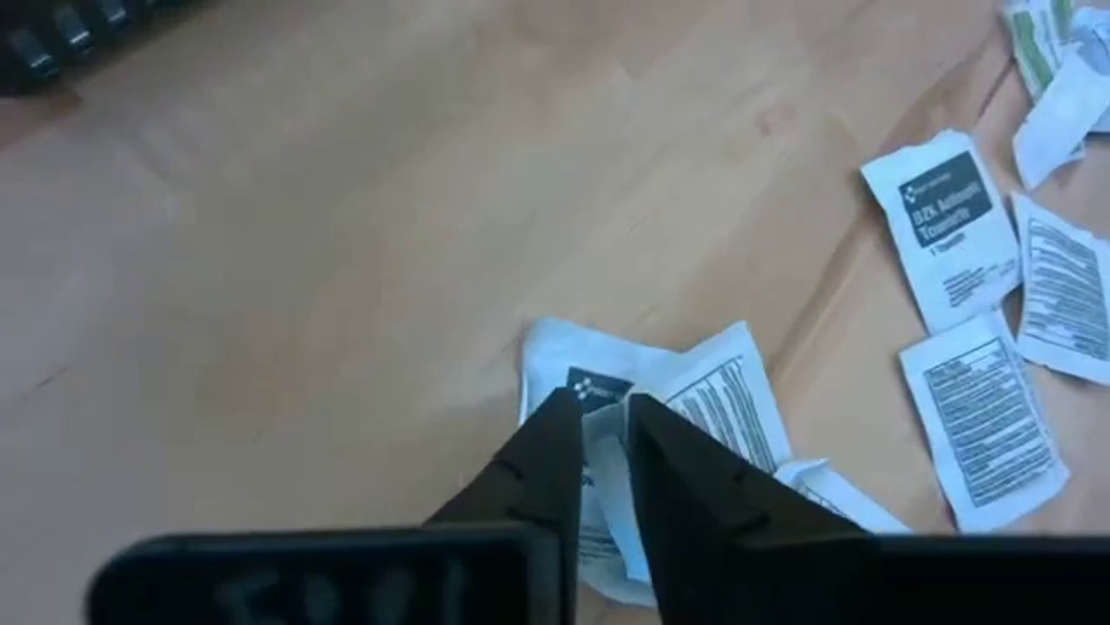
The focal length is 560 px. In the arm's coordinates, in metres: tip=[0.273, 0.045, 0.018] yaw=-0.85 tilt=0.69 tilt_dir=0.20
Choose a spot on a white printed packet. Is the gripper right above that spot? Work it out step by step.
White printed packet: pixel (930, 183)
Going straight down, the gripper lands at: (579, 419)
Gap right in the image ≈ 0.112 m
Gap up in the image ≈ 0.072 m
Image right, in the arm's axes = (cos(yaw), sin(yaw)) = (cos(-0.85), sin(-0.85)) = (0.660, -0.751)
Image up, in the arm's axes = (-sin(yaw), cos(yaw)) = (0.751, 0.660)
Move = gap right × image right + gap up × image up = 0.112 × (0.660, -0.751) + 0.072 × (0.751, 0.660) = (0.128, -0.037) m
Goal = tip + move = (0.273, 0.045) + (0.128, -0.037) = (0.401, 0.008) m
Length of the move = √(0.128² + (-0.037)²) = 0.133 m
Lined up (within 0.02 m)? 0.133 ≥ 0.02, so no
